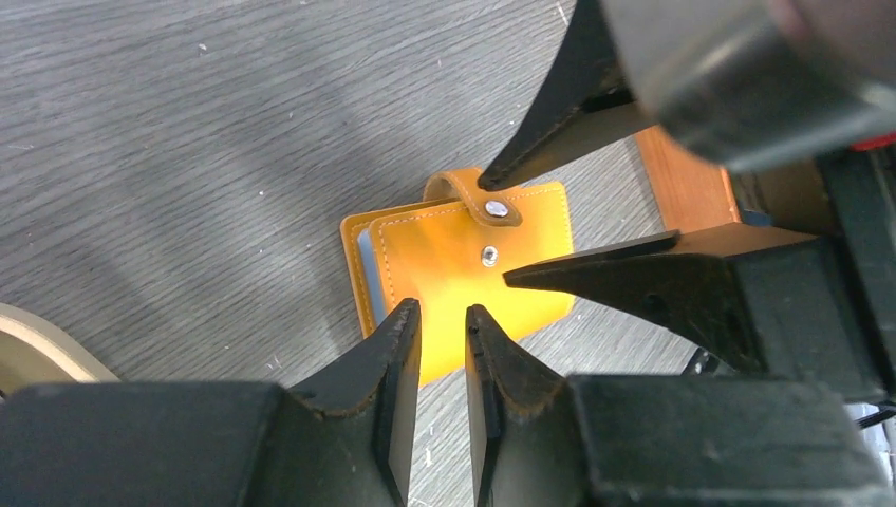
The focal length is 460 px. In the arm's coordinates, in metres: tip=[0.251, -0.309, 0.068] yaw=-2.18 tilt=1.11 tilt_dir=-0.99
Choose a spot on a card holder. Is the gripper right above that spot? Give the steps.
Card holder: at (433, 248)
Going straight down, the gripper lands at: (440, 311)
Offset right in the picture: about 0.013 m
Offset up in the picture: about 0.024 m
Picture right, in the arm's axes = (cos(yaw), sin(yaw)) = (cos(-2.18), sin(-2.18)) = (-0.572, -0.820)
Picture up, in the arm's axes = (-sin(yaw), cos(yaw)) = (0.820, -0.572)
Move = offset right * picture right + offset up * picture up = 0.013 * (-0.572, -0.820) + 0.024 * (0.820, -0.572) = (0.012, -0.024) m
New position = tip + move = (0.251, -0.309) + (0.012, -0.024) = (0.263, -0.333) m
Distance to move = sqrt(0.012^2 + (-0.024)^2) = 0.027 m
Lined up (within 0.02 m)? 0.027 >= 0.02, so no
